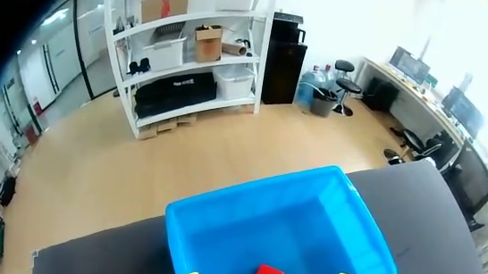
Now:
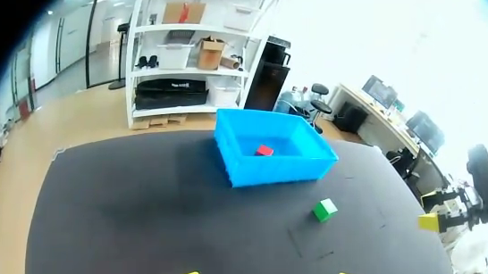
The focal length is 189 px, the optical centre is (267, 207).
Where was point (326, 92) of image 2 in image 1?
[352, 69]
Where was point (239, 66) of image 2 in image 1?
[247, 51]
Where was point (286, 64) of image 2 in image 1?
[302, 42]
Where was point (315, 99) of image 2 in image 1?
[341, 77]
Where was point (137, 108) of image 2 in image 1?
[140, 117]
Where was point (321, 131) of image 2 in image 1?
[351, 114]
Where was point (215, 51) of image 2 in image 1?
[213, 39]
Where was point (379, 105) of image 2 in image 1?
[411, 81]
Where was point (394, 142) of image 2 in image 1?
[431, 122]
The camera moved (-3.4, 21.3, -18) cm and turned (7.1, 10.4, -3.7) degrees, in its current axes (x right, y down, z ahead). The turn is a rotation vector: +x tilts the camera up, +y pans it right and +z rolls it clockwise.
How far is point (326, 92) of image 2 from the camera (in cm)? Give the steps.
Match in image 1: (352, 69)
Lens distortion: too large to triangulate
Depth by eye ~ 205.4 cm
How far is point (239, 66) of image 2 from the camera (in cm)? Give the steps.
Match in image 1: (247, 51)
Lens distortion: too large to triangulate
Depth by eye ~ 137.0 cm
